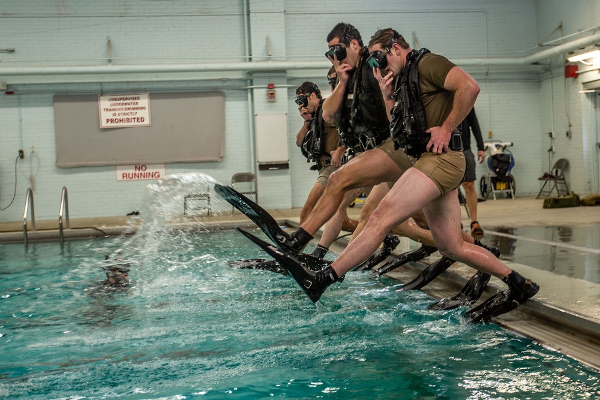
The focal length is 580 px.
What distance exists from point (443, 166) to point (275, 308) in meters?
1.83

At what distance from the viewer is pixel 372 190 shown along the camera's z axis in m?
5.59

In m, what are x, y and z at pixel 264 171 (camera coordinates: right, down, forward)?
(-0.95, -0.77, 15.52)

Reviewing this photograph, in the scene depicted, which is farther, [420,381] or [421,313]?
[421,313]

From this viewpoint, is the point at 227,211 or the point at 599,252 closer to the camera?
the point at 599,252

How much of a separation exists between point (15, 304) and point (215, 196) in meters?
9.34

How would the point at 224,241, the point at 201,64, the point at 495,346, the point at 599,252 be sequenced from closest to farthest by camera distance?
the point at 495,346 → the point at 599,252 → the point at 224,241 → the point at 201,64

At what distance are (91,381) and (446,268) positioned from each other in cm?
323

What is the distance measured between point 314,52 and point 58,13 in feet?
21.9

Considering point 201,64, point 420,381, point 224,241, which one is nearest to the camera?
point 420,381

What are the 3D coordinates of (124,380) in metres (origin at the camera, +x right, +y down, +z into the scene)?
(-0.90, 0.93, 3.00)

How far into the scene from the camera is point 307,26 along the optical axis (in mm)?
15898

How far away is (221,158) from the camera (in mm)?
15617

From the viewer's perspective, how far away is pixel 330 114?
4887mm

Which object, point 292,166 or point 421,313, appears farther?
point 292,166

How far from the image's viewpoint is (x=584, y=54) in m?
14.0

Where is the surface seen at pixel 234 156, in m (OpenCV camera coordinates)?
(-1.76, -1.17, 15.73)

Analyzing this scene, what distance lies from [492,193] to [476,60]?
12.4ft

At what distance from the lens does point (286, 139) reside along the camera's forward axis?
15414 millimetres

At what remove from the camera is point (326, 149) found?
245 inches

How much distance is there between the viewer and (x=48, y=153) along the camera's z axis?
14922 millimetres

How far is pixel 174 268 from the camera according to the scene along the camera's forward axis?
702 cm

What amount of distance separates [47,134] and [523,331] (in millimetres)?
13939
